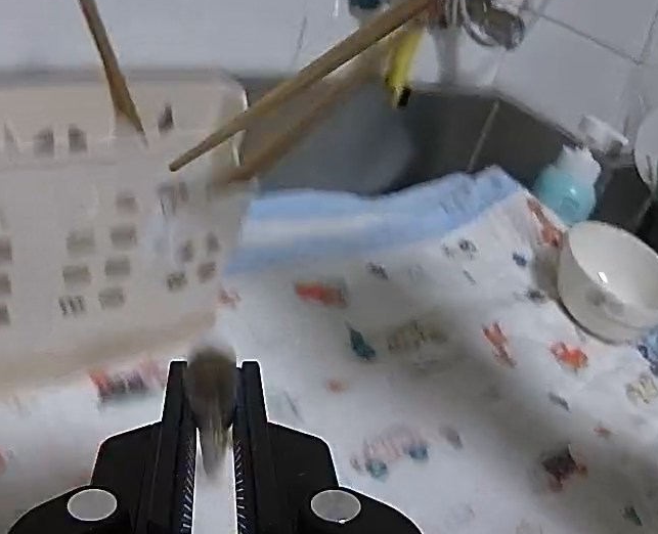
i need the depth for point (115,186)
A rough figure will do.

about 26 cm

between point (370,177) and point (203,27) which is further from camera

point (370,177)

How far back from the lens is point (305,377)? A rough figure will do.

about 38 cm

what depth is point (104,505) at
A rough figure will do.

about 8 cm

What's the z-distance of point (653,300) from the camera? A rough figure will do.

about 56 cm

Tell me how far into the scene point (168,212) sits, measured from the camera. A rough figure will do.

about 29 cm

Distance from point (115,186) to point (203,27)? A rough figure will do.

about 22 cm

